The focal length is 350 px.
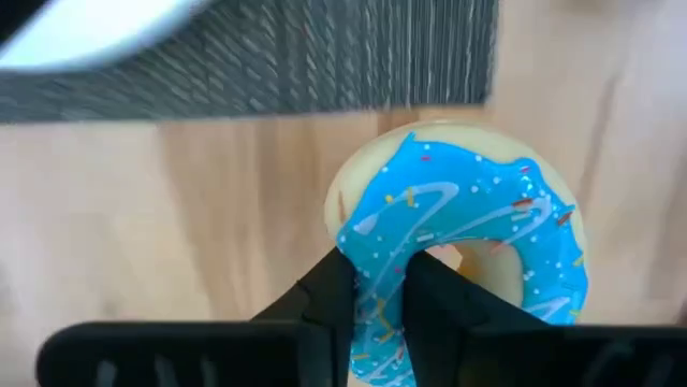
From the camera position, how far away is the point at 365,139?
14.4cm

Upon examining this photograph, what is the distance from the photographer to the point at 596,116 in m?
0.137

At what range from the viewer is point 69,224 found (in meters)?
0.163

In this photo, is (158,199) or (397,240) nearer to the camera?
(397,240)

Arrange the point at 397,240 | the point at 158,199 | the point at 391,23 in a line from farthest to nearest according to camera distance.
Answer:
1. the point at 158,199
2. the point at 391,23
3. the point at 397,240

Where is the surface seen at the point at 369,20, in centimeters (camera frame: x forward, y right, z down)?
(12.8, 0.9, -6.5)

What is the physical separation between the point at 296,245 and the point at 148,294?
0.270 feet

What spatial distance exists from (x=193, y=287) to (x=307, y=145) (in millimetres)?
93

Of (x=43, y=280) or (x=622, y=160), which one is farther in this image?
(x=43, y=280)

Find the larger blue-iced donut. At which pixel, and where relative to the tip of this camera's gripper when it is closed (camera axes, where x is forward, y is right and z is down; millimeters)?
(462, 231), offset (-23, 19, -10)

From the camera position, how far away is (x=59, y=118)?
14.5cm

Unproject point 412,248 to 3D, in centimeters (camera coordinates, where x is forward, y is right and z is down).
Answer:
(8.6, 1.6, 1.3)

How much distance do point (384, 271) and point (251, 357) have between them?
5.4cm

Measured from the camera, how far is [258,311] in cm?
17.6

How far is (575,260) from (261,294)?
5.28 inches

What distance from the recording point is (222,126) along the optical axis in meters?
0.144

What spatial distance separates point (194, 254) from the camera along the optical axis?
166 millimetres

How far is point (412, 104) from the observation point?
138 mm
